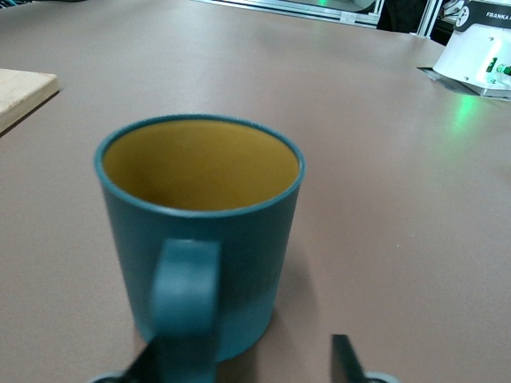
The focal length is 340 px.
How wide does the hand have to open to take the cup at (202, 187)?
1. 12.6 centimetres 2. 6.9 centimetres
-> 2.
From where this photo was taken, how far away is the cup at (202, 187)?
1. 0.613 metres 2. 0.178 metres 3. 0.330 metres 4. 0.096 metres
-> 2.
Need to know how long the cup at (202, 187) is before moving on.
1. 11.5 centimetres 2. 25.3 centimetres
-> 1.
